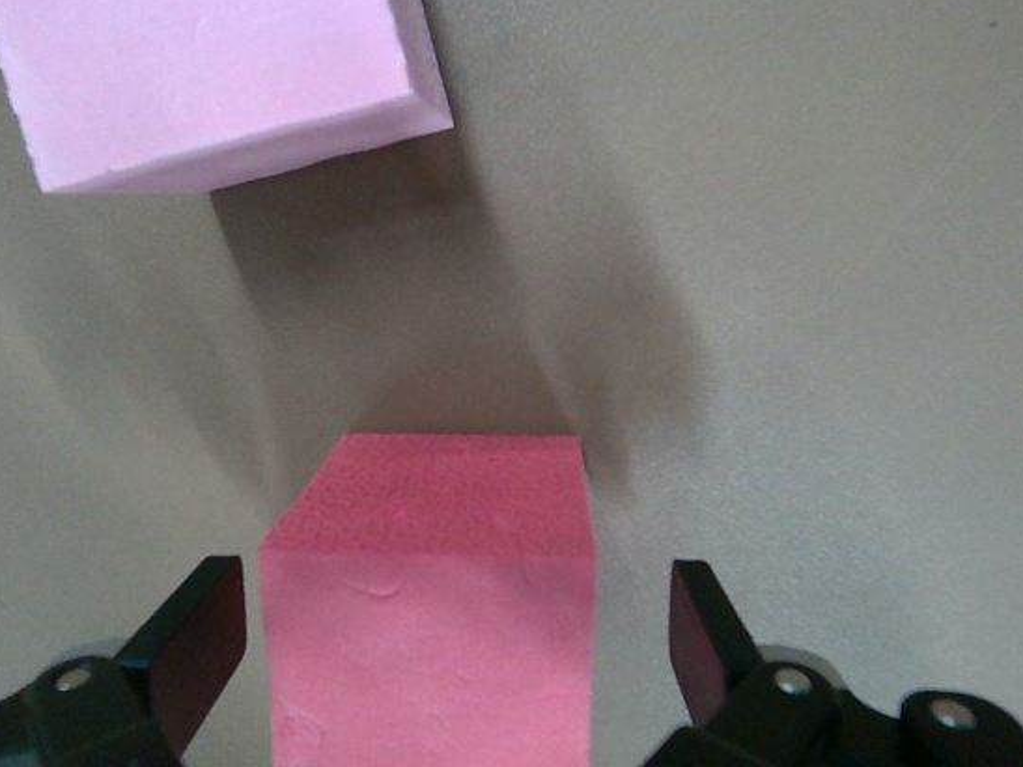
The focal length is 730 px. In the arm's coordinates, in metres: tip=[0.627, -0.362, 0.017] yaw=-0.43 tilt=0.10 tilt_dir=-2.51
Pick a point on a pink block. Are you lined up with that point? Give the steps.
Pink block: at (428, 571)
Where the gripper would land: (456, 600)
Gap right in the image ≈ 0.000 m
Gap up in the image ≈ 0.026 m
Image right, in the arm's axes = (cos(yaw), sin(yaw)) = (cos(-0.43), sin(-0.43)) = (0.909, -0.417)
Image up, in the arm's axes = (-sin(yaw), cos(yaw)) = (0.417, 0.909)
Move = gap right · image right + gap up · image up = 0.000 · (0.909, -0.417) + 0.026 · (0.417, 0.909) = (0.011, 0.024) m
New position = tip + move = (0.627, -0.362) + (0.011, 0.024) = (0.638, -0.338) m
Length of the move = √(0.011² + 0.024²) = 0.026 m
Lined up (within 0.02 m)? 0.026 ≥ 0.02, so no
